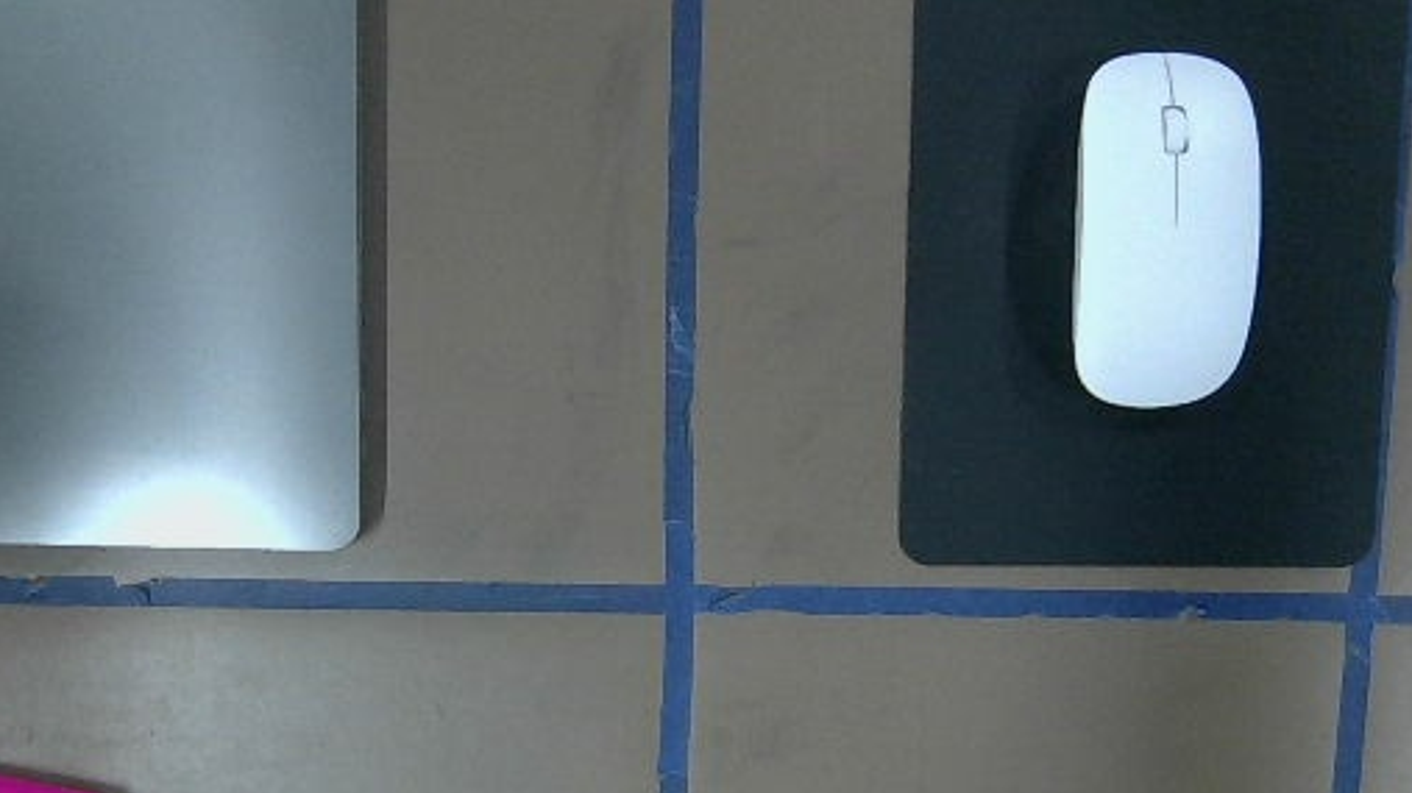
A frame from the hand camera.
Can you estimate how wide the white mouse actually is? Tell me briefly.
0.058m wide.
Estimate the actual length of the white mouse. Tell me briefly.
0.110m, roughly.
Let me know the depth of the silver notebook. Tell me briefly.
Roughly 0.410m.
